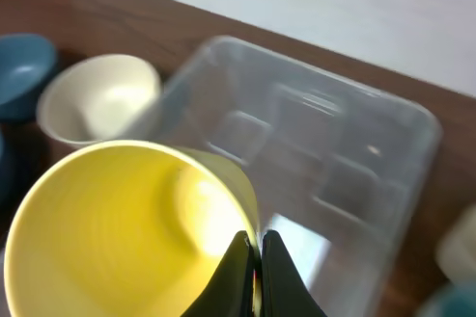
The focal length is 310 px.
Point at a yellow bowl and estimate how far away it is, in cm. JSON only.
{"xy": [133, 214], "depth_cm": 14.1}
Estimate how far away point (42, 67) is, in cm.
56.2
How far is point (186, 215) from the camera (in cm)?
16.1
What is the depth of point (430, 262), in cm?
36.0
